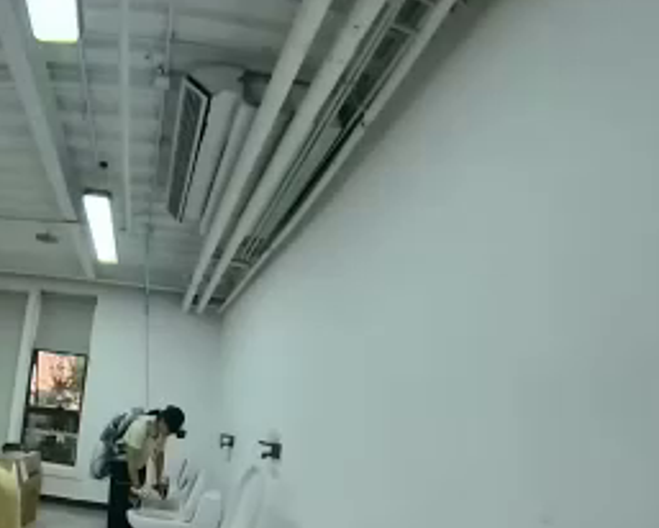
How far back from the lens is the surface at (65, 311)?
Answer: Approx. 11.6 feet
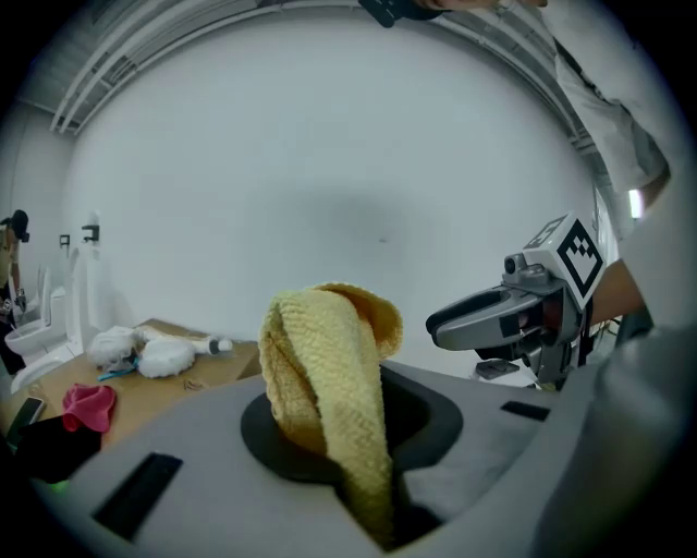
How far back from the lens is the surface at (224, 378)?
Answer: Approx. 1.1 feet
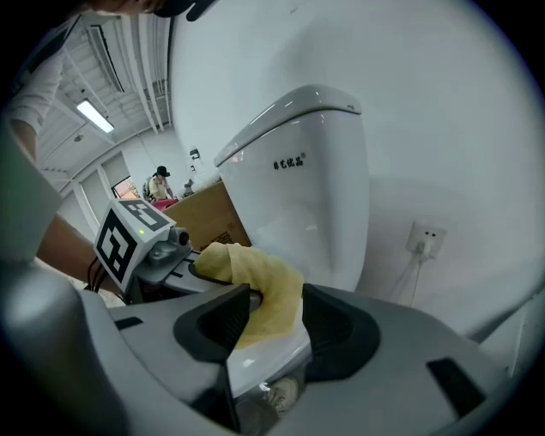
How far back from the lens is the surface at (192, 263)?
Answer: Approx. 0.5 feet
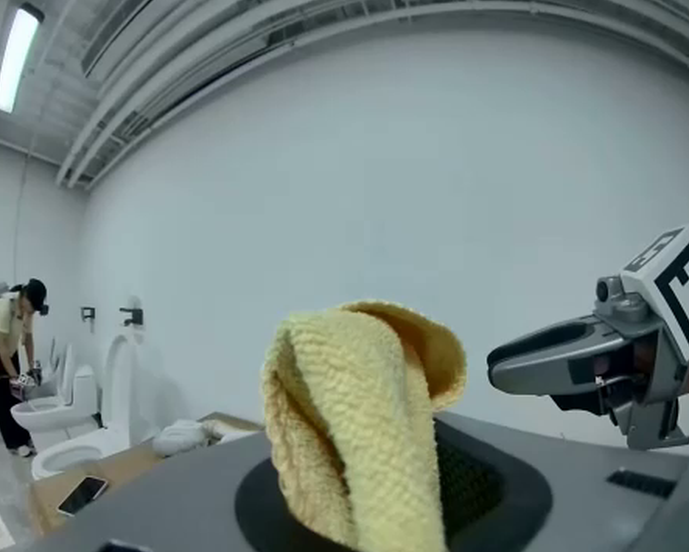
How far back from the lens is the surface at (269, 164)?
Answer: Approx. 3.4 feet
